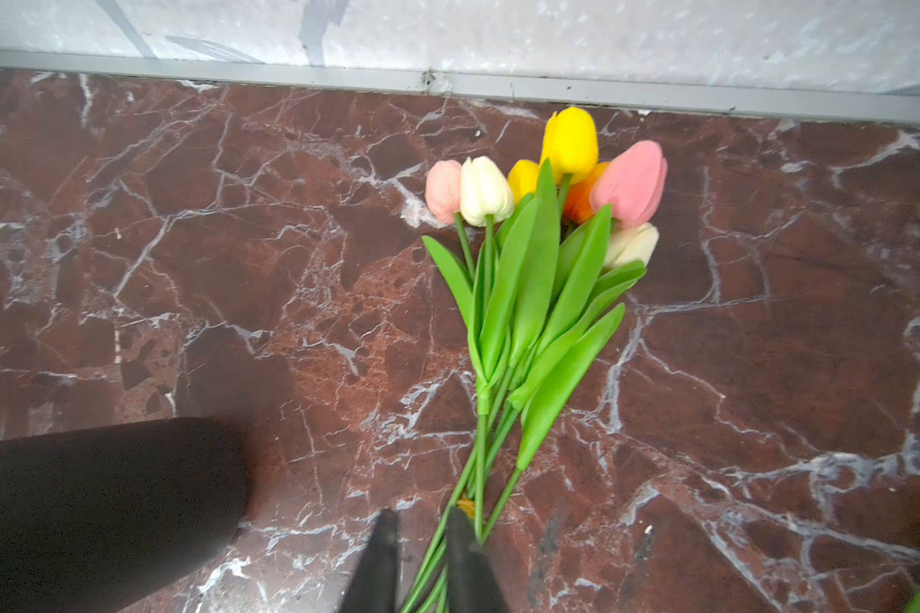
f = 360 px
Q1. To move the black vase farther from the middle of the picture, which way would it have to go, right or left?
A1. Left

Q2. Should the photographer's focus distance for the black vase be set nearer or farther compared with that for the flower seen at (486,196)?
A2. Nearer

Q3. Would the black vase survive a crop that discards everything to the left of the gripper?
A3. No

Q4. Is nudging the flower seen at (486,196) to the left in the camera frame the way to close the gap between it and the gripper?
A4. Yes

